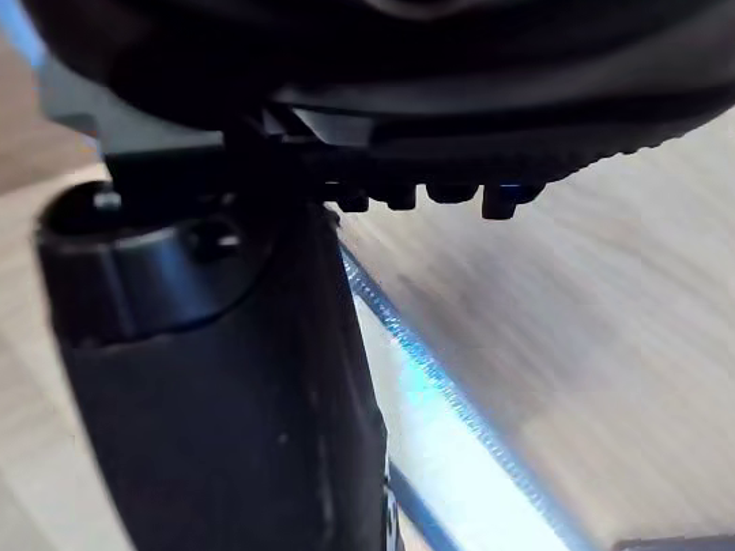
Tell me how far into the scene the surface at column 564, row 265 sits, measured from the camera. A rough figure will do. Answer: 22 cm.
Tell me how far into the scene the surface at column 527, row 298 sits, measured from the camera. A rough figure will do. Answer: 25 cm.
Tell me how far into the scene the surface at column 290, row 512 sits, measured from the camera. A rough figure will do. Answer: 6 cm.
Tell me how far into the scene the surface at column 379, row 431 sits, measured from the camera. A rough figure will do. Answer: 8 cm.
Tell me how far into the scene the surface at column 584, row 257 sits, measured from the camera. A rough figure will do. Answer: 21 cm.
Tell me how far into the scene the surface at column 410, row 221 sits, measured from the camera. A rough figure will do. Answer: 30 cm.
